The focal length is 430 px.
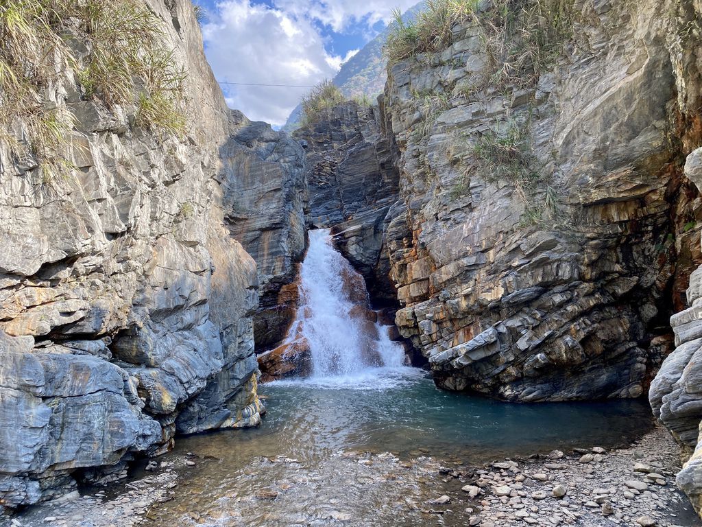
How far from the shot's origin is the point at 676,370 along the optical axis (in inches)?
193

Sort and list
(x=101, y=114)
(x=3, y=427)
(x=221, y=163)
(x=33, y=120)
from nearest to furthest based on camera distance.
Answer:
1. (x=3, y=427)
2. (x=33, y=120)
3. (x=101, y=114)
4. (x=221, y=163)

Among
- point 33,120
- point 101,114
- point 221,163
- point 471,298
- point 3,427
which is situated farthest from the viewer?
point 221,163

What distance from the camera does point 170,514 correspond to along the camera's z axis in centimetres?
545

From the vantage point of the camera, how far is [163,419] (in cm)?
741

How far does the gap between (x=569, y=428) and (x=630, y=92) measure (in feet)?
23.1

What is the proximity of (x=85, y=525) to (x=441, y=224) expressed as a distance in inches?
392

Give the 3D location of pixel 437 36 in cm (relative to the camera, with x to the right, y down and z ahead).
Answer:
(267, -698, 1330)

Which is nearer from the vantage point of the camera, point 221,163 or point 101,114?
point 101,114

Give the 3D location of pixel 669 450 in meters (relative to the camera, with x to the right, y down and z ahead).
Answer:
(5.01, 2.94, 6.80)

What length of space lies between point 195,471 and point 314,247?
1168 cm

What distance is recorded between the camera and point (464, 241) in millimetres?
11406

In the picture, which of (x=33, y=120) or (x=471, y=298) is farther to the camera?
(x=471, y=298)

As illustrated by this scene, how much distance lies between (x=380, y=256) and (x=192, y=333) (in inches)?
375

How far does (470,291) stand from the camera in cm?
1097

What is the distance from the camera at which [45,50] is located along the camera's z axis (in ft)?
20.1

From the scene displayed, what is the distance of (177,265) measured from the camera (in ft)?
27.2

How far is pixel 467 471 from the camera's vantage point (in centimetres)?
673

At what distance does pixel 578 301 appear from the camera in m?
10.3

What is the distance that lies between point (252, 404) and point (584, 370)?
792cm

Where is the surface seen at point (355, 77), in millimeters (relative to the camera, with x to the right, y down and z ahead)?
(738, -30719, 71500)

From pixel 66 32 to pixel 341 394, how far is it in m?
9.71
